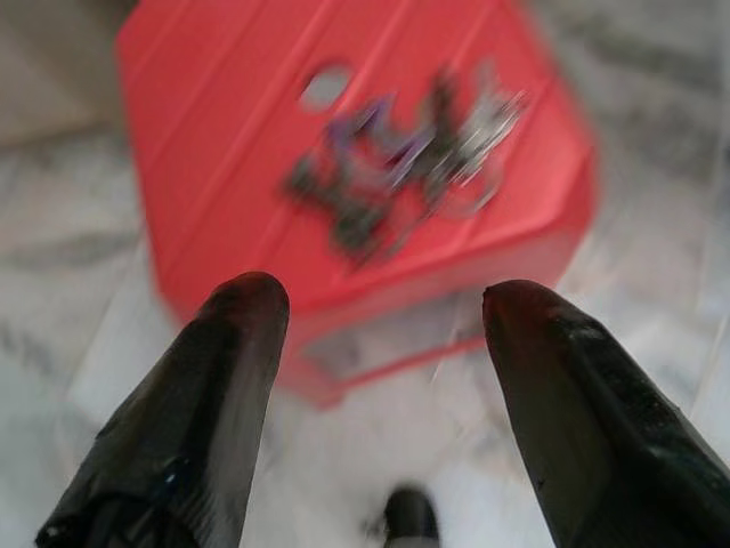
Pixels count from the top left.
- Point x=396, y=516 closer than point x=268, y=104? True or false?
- false
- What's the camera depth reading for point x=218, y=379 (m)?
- 0.063 m
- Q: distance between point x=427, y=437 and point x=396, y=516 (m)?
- 0.108 m
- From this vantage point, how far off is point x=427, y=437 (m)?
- 0.635 m
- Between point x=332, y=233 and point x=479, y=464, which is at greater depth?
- point x=479, y=464
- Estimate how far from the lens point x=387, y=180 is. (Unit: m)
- 0.257 m
